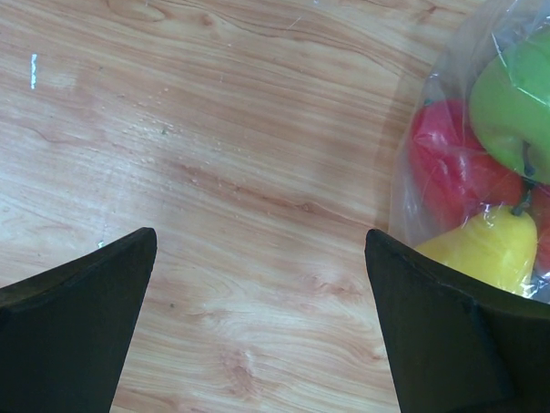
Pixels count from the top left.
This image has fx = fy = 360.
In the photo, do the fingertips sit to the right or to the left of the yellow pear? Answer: Left
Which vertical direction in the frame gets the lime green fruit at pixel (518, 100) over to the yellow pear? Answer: Down
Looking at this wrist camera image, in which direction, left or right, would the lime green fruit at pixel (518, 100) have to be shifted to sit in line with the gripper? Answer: Left
